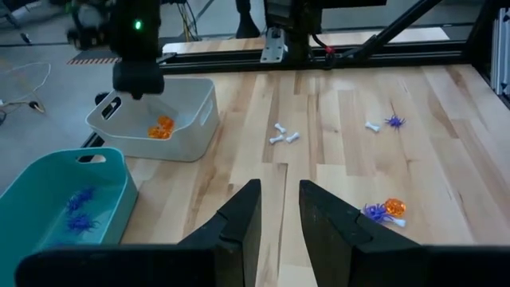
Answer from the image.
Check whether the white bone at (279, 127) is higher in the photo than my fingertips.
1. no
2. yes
2
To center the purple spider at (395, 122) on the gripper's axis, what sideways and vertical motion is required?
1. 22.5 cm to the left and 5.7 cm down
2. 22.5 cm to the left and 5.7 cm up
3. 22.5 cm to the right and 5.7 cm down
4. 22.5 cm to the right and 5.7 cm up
3
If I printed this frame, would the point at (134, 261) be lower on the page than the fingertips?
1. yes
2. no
1
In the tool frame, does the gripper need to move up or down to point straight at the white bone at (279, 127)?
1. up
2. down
2
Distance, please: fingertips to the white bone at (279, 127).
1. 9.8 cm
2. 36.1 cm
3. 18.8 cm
2
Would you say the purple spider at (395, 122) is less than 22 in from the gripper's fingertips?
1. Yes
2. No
1
